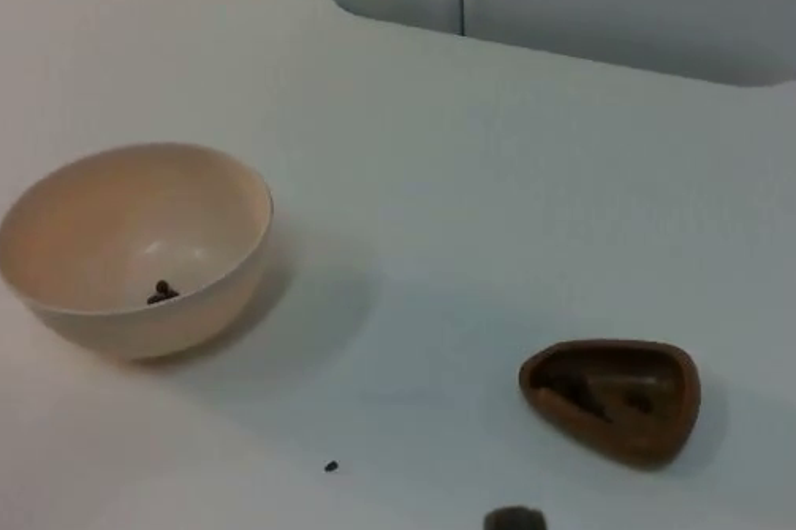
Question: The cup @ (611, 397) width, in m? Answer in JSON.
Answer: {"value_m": 0.088}

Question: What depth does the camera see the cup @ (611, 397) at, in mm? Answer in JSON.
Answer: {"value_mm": 523}

